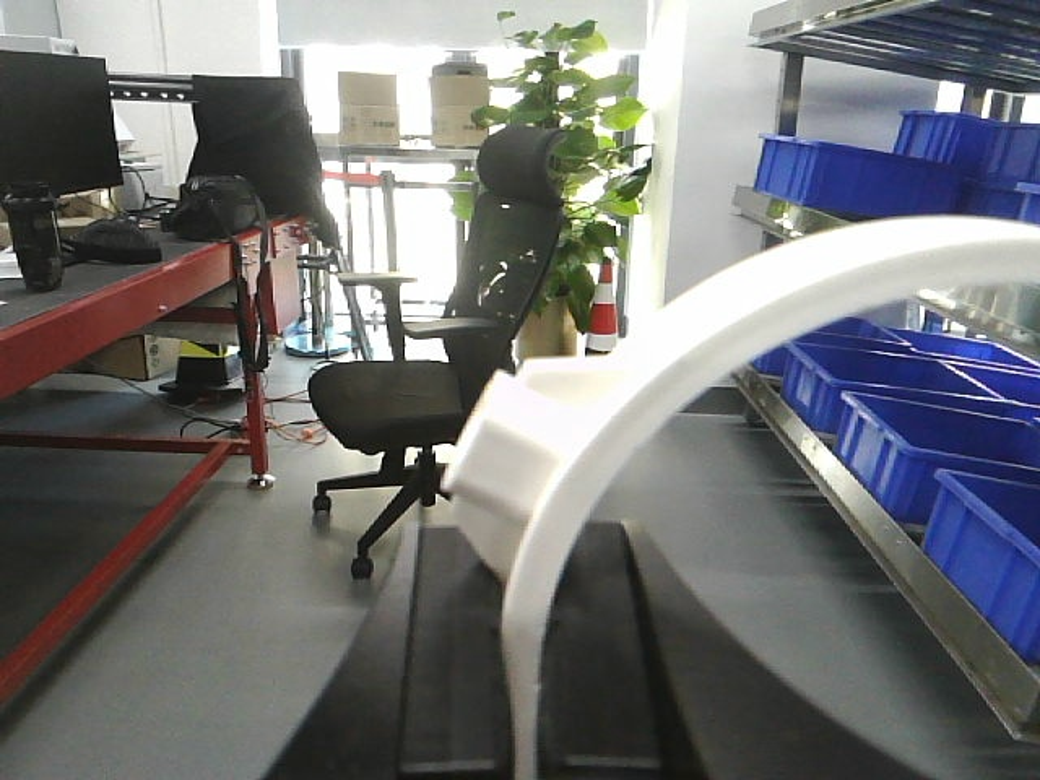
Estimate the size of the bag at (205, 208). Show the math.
True span ≈ 25.4 cm
Opposite edges: (174, 208), (262, 208)
Span in the image = 262 - 174 = 88 px
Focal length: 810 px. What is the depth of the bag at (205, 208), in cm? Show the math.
Distance = focal length × true span / span in the image = 810 × 25.4 / 88 = 233.8 cm
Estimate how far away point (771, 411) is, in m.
2.296
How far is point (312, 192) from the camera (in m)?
2.638
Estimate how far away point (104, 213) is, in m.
2.307
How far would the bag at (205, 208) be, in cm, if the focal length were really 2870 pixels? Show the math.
Distance = focal length × true span / span in the image = 2870 × 25.4 / 88 = 828.4 cm
